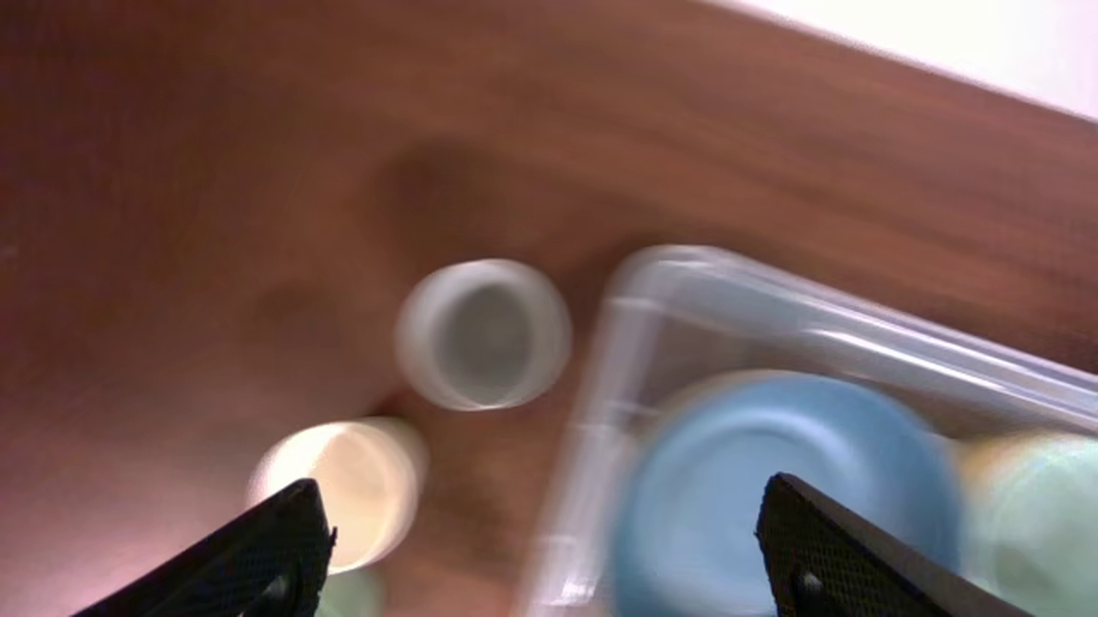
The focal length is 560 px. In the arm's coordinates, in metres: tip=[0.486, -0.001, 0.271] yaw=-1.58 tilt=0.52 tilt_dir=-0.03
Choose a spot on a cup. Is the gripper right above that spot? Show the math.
Cup: pixel (364, 455)
Going straight down, the gripper lands at: (543, 387)
Gap right in the picture ≈ -0.109 m
Gap up in the picture ≈ -0.040 m
Picture right, in the arm's axes = (cos(yaw), sin(yaw)) = (cos(-1.58), sin(-1.58)) = (-0.009, -1.000)
Picture up, in the arm's axes = (-sin(yaw), cos(yaw)) = (1.000, -0.009)
Move = gap right × picture right + gap up × picture up = -0.109 × (-0.009, -1.000) + (-0.040) × (1.000, -0.009) = (-0.039, 0.109) m
Goal = tip + move = (0.486, -0.001) + (-0.039, 0.109) = (0.447, 0.108) m
Distance to move = √((-0.039)² + 0.109²) = 0.116 m
Lined up (within 0.02 m)? 0.116 ≥ 0.02, so no
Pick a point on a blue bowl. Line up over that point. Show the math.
Blue bowl: pixel (810, 427)
Going straight down, the gripper lands at: (543, 387)
Gap right in the picture ≈ 0.160 m
Gap up in the picture ≈ -0.019 m
Picture right, in the arm's axes = (cos(yaw), sin(yaw)) = (cos(-1.58), sin(-1.58)) = (-0.009, -1.000)
Picture up, in the arm's axes = (-sin(yaw), cos(yaw)) = (1.000, -0.009)
Move = gap right × picture right + gap up × picture up = 0.160 × (-0.009, -1.000) + (-0.019) × (1.000, -0.009) = (-0.020, -0.160) m
Goal = tip + move = (0.486, -0.001) + (-0.020, -0.160) = (0.466, -0.161) m
Distance to move = √((-0.020)² + (-0.160)²) = 0.161 m
Lined up before moving (within 0.02 m)? 0.161 ≥ 0.02, so no
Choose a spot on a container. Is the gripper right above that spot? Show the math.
Container: pixel (711, 316)
Going straight down, the gripper lands at: (543, 387)
Gap right in the picture ≈ 0.114 m
Gap up in the picture ≈ 0.050 m
Picture right, in the arm's axes = (cos(yaw), sin(yaw)) = (cos(-1.58), sin(-1.58)) = (-0.009, -1.000)
Picture up, in the arm's axes = (-sin(yaw), cos(yaw)) = (1.000, -0.009)
Move = gap right × picture right + gap up × picture up = 0.114 × (-0.009, -1.000) + 0.050 × (1.000, -0.009) = (0.049, -0.114) m
Goal = tip + move = (0.486, -0.001) + (0.049, -0.114) = (0.535, -0.115) m
Distance to move = √(0.049² + (-0.114)²) = 0.124 m
Lined up (within 0.02 m)? 0.124 ≥ 0.02, so no
